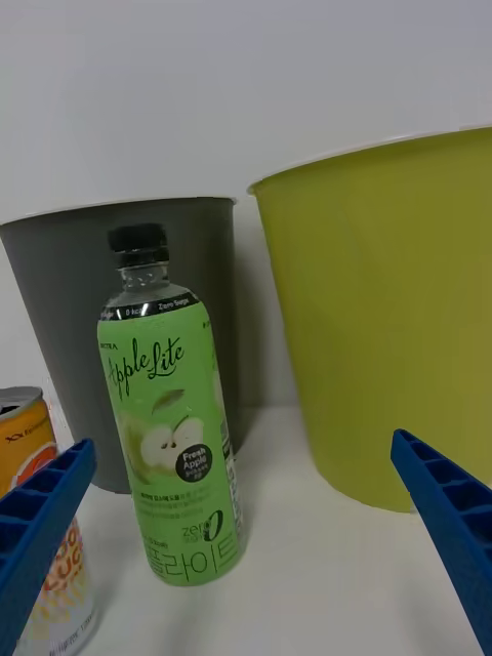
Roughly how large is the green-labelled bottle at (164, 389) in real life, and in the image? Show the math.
Physical size ≈ 20.4 cm
Endpoints: (134, 226), (201, 583)
Size in the image = √((201 - 134)² + (583 - 226)²) = 363 px
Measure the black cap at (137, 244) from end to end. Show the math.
Physical size ≈ 2.9 cm
Endpoints: (111, 248), (166, 240)
Size in the image = √((166 - 111)² + (248 - 240)²) = 56 px
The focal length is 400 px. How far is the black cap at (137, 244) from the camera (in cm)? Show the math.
Distance from the camera = focal length × physical size / size in the image = 400 × 2.9 / 56 = 20.7 cm
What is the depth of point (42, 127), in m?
0.425
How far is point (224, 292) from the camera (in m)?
0.338
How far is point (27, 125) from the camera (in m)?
0.427
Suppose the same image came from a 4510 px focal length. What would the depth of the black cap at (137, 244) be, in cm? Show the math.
Distance from the camera = focal length × physical size / size in the image = 4510 × 2.9 / 56 = 233.6 cm
